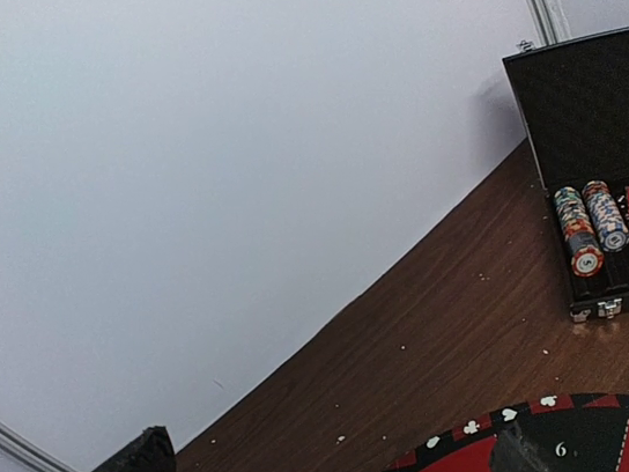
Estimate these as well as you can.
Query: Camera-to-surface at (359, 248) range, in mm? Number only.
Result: 581
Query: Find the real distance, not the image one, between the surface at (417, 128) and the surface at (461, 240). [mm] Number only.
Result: 183
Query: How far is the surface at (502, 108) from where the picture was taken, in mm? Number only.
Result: 634
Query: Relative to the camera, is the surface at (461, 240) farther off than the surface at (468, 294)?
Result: yep
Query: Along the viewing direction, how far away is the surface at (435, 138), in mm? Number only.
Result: 588
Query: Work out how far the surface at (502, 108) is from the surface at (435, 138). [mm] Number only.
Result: 178
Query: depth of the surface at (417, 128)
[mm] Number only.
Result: 570
